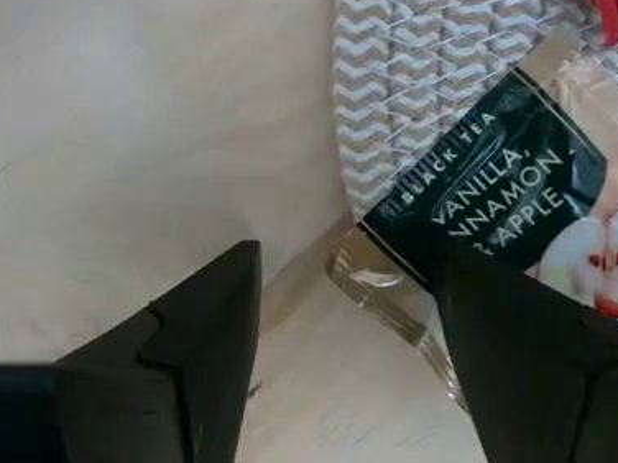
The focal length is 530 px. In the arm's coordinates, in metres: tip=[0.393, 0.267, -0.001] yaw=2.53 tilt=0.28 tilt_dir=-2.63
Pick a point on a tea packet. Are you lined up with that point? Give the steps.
Tea packet: at (554, 191)
Going straight down, the gripper lands at: (353, 265)
Gap right in the image ~ 0.032 m
Gap up in the image ~ 0.017 m
Image right, in the arm's axes = (cos(yaw), sin(yaw)) = (cos(2.53), sin(2.53)) = (-0.819, 0.574)
Image up, in the arm's axes = (-sin(yaw), cos(yaw)) = (-0.574, -0.819)
Move = gap right * image right + gap up * image up = 0.032 * (-0.819, 0.574) + 0.017 * (-0.574, -0.819) = (-0.036, 0.004) m
New position = tip + move = (0.393, 0.267) + (-0.036, 0.004) = (0.357, 0.271) m
Length of the move = sqrt((-0.036)**2 + 0.004**2) = 0.036 m
Lined up (within 0.02 m)? 0.036 >= 0.02, so no
